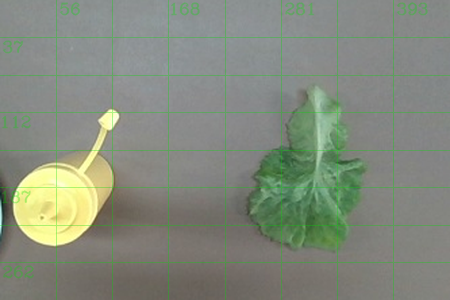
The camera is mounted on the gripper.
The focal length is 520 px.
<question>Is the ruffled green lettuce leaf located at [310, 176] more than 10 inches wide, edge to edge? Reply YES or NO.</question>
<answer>NO</answer>
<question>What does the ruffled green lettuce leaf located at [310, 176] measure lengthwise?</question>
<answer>6.3 inches</answer>
